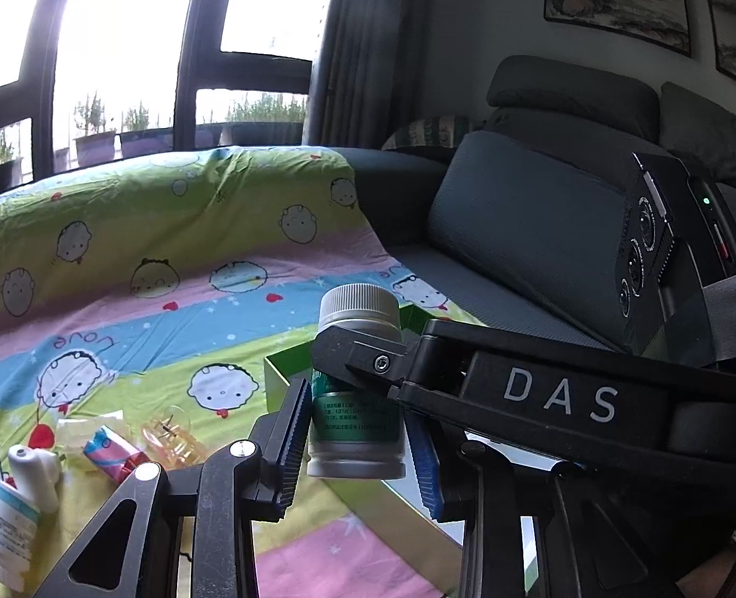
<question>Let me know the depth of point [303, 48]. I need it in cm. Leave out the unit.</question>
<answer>107.8</answer>
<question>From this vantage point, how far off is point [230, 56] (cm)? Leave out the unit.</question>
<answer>90.5</answer>
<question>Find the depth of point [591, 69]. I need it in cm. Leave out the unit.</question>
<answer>64.3</answer>
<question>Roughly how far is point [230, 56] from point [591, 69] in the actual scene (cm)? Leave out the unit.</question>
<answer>124.9</answer>
